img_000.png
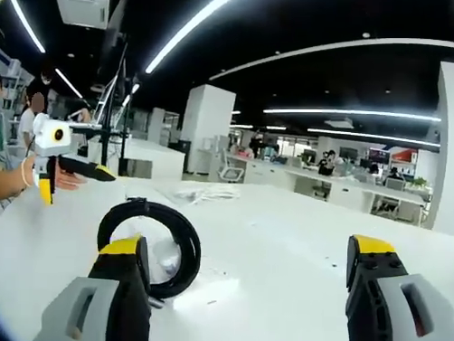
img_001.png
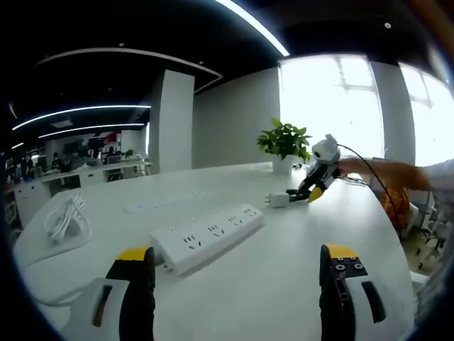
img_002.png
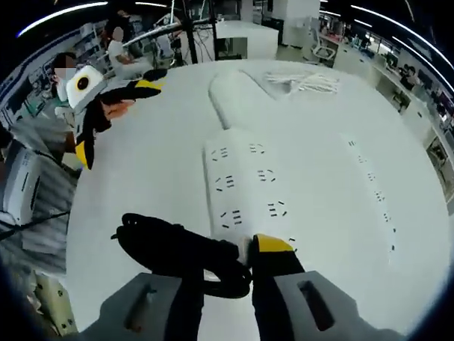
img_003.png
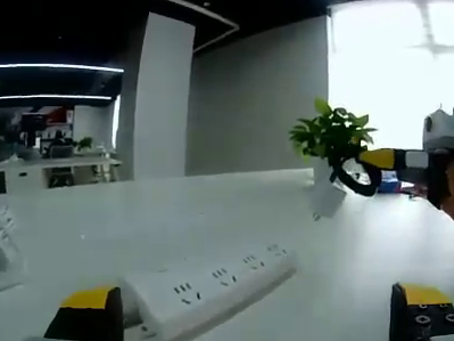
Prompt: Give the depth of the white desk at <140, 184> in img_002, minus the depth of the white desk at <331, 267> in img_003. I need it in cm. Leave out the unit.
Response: -5.3

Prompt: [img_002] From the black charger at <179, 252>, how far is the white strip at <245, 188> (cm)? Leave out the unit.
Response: 11.5

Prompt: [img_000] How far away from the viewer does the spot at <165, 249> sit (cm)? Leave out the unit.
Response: 17.1

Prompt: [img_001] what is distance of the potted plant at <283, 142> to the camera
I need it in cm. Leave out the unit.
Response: 88.3

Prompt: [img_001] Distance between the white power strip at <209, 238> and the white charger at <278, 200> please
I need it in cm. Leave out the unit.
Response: 23.4

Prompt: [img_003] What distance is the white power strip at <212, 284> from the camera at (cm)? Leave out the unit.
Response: 20.9

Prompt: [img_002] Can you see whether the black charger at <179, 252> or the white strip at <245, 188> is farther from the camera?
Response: white strip

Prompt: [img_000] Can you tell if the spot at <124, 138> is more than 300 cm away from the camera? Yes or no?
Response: No

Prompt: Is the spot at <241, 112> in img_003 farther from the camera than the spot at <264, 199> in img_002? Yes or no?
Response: Yes

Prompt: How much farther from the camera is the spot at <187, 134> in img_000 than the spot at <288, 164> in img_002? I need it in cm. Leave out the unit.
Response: 485.9

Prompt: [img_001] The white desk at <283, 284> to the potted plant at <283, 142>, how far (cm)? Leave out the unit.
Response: 86.3

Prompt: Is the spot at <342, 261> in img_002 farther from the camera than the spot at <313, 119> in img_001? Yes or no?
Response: No

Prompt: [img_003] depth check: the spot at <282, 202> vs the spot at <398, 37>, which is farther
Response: spot at <398, 37>

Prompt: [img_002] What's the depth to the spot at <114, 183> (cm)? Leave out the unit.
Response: 23.4

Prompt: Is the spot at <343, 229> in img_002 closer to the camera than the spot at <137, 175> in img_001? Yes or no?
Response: Yes

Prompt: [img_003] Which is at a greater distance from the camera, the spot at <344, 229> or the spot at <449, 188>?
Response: spot at <344, 229>

